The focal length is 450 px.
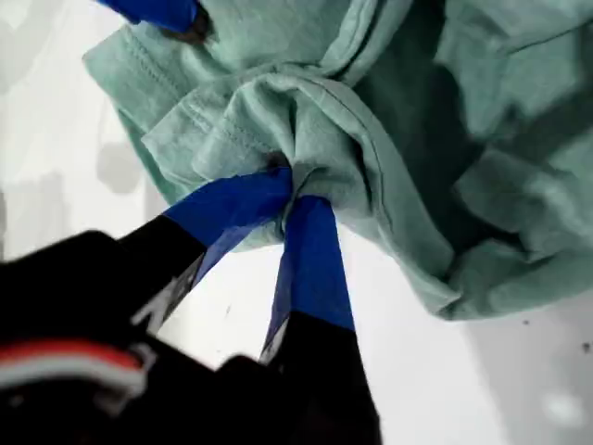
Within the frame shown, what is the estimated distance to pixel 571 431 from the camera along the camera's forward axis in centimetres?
20.5

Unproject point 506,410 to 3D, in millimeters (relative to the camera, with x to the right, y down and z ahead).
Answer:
(103, 91, 222)

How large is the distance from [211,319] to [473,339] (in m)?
0.204

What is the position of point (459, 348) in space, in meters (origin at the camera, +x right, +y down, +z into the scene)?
(0.085, 0.064, 0.234)

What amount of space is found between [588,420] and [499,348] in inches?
1.76

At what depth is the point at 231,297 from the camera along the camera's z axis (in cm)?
34.5

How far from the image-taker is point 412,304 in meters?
0.249

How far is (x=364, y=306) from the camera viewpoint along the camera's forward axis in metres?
0.268

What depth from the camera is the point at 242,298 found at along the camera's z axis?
1.103ft

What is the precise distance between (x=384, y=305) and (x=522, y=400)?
0.080 metres

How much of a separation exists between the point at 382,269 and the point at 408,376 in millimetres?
61

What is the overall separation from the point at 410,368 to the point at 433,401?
0.020 meters

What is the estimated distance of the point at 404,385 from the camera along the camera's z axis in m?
0.255

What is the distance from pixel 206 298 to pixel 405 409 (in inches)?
6.93

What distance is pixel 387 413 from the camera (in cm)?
26.4

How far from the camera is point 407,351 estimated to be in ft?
0.831

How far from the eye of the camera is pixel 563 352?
20.4cm

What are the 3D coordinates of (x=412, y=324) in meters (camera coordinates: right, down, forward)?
(0.065, 0.056, 0.250)
